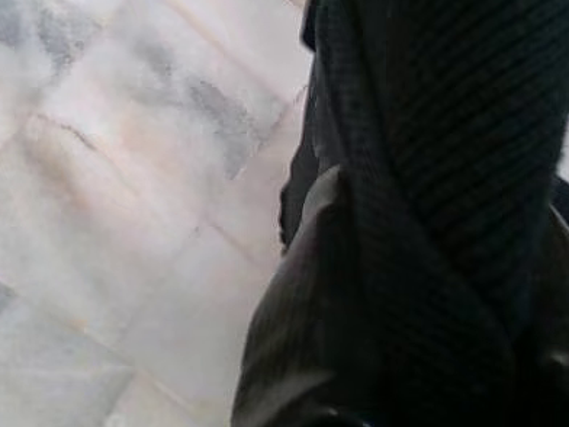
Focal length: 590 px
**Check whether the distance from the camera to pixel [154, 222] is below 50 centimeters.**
No.

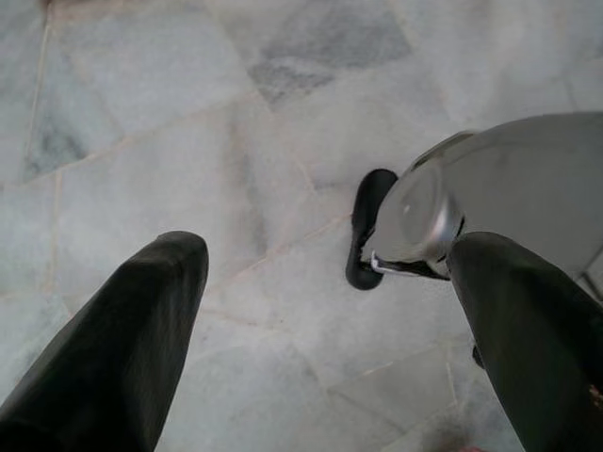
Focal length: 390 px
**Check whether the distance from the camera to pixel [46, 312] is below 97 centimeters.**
Yes.

